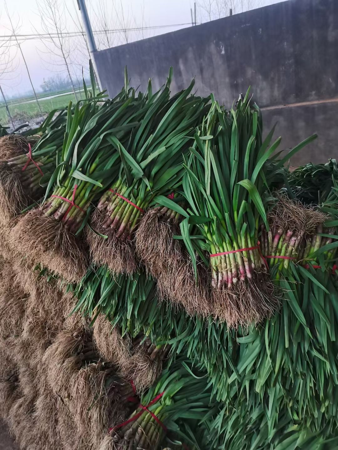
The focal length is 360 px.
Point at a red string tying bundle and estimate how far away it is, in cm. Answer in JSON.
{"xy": [243, 250], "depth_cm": 81.6}
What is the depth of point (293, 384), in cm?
87.6
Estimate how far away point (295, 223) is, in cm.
82.4
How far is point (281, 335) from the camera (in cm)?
86.5
